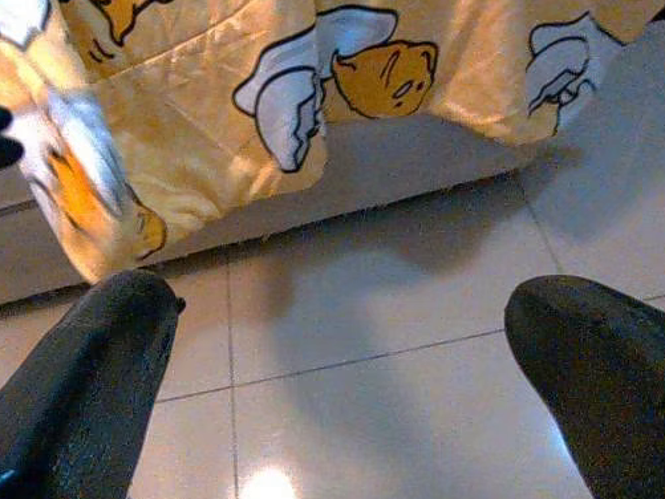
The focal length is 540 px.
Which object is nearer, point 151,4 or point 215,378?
point 151,4

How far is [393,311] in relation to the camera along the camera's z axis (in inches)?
33.47

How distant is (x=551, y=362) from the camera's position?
0.303 ft

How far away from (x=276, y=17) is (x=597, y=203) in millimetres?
610

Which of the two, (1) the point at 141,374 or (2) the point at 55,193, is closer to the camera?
(1) the point at 141,374

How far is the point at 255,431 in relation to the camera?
2.597ft

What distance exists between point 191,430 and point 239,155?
1.424 ft

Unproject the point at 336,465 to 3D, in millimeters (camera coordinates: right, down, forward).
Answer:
(4, 298, 742)

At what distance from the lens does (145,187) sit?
0.69m

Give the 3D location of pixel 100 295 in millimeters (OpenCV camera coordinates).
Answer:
(-39, 8, 87)

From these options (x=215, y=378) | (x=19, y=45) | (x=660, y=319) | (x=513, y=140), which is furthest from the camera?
(x=215, y=378)

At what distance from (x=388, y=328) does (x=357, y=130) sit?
0.30 meters

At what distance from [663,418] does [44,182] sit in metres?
0.57

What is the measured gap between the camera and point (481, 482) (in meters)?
0.70

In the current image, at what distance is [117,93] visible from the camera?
643mm

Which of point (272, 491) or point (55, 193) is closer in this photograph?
point (55, 193)

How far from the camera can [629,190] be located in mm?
884

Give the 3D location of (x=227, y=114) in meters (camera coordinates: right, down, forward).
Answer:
(-0.128, -0.164, 0.644)

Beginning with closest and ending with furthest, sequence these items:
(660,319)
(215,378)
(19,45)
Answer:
(660,319) < (19,45) < (215,378)

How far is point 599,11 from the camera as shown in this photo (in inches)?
25.87

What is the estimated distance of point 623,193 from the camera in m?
0.88

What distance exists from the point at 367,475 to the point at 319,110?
482mm

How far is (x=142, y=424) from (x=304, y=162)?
58.5 cm
